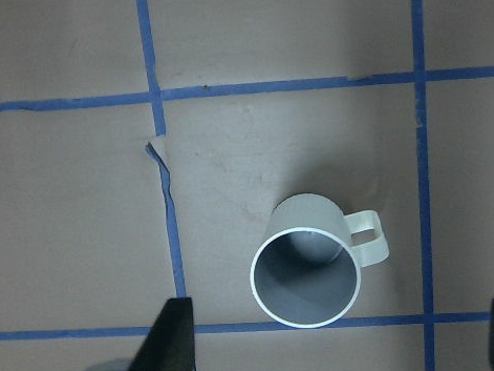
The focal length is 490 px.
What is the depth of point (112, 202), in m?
0.465
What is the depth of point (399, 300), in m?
0.473
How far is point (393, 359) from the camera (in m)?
0.485
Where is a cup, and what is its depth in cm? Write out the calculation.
Position in the image: (308, 263)
Endpoints: (292, 326), (340, 209)
Size in pixels = √((340 - 292)² + (326 - 209)²) = 126 px
Real size ≈ 10.8 cm
Depth = focal length · real size / size in pixels = 490 · 10.8 / 126 = 42.0 cm
